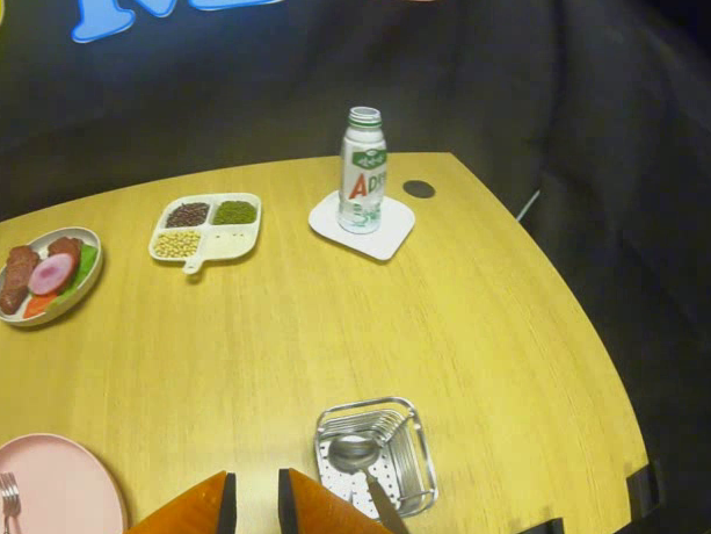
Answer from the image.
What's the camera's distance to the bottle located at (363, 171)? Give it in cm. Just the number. 46.0
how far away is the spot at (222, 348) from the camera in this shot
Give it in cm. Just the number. 37.6
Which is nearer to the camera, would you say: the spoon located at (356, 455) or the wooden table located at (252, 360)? spoon
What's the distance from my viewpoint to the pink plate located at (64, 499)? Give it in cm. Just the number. 20.4
